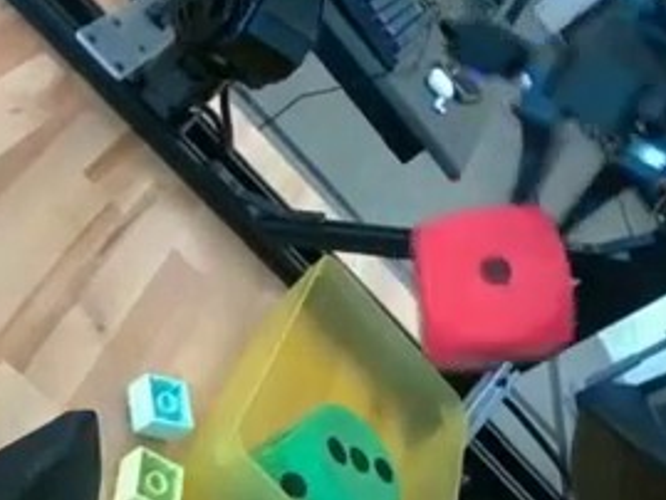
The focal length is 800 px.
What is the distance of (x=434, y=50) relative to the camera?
1309mm

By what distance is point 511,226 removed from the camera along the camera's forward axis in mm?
463

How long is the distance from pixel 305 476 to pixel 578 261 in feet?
1.019

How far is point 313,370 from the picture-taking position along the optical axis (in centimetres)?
65.2

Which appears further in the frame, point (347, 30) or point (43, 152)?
point (347, 30)

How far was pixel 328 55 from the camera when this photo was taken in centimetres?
107.9

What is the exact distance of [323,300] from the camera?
69.4 cm

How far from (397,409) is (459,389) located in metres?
0.064

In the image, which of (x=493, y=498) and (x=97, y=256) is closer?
(x=97, y=256)

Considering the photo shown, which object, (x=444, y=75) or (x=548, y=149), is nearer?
(x=548, y=149)

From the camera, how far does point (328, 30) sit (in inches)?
41.98

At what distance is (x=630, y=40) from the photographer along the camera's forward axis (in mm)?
405

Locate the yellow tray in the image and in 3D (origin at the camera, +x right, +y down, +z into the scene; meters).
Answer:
(318,362), at (-0.014, 0.094, 0.662)

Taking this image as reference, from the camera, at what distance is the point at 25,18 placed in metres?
0.632

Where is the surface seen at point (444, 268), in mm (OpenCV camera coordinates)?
(61, 11, 457)

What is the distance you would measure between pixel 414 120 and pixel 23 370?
0.750 m

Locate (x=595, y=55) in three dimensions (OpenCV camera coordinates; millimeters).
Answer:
(125, -93, 404)

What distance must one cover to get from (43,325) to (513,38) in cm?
31.5
